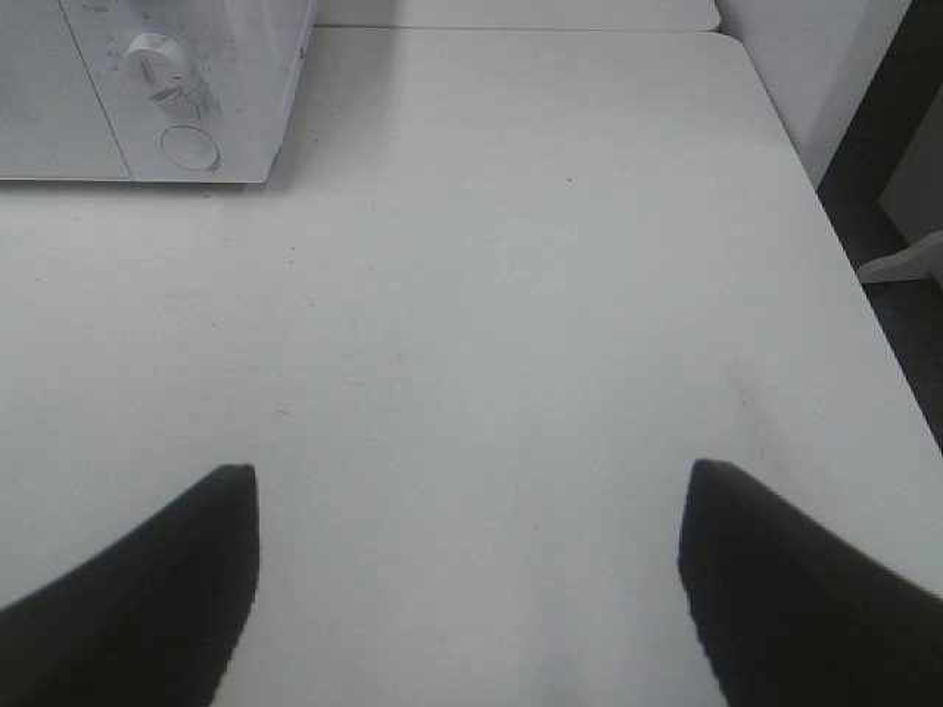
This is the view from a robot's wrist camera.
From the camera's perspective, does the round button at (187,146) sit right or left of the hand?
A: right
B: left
B: left

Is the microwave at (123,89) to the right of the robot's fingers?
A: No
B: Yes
A: No

